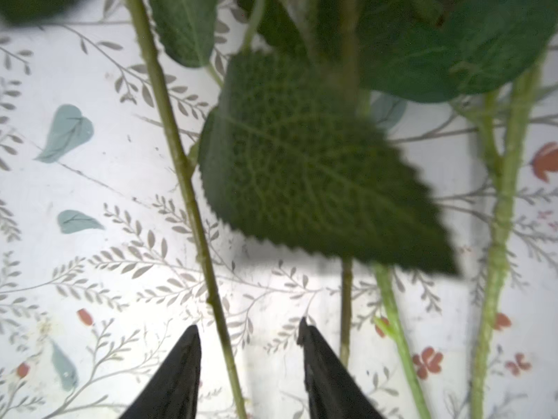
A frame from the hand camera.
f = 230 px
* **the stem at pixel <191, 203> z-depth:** 0.106 m
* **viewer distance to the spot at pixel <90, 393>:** 0.121 m
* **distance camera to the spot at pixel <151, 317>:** 0.116 m
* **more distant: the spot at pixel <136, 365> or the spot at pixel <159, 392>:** The spot at pixel <136, 365>
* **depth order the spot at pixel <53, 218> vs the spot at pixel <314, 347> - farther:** The spot at pixel <53, 218>
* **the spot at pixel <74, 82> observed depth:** 0.094 m
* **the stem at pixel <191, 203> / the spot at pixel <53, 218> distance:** 0.069 m
